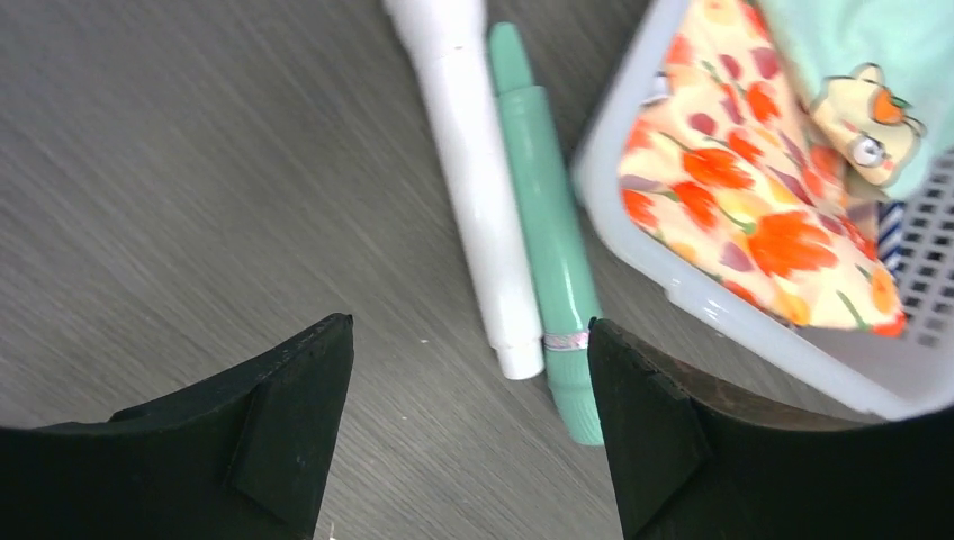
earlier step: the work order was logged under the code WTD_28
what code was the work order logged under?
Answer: WTD_28
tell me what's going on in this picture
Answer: a black two-fingered gripper is over a dark grey wood-look surface with two long stick-like objects lying side by side, next to a pale basket with cloth in it.
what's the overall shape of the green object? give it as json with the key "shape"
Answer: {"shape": "long and rod-like"}
Can you tell me the distance from the gripper's fingers to the point at pixel (551, 236)? No need to be exact.
Answer: The point at pixel (551, 236) is 12 centimetres away.
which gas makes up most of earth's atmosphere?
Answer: nitrogen
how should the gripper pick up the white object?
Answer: grip across its narrow shaft
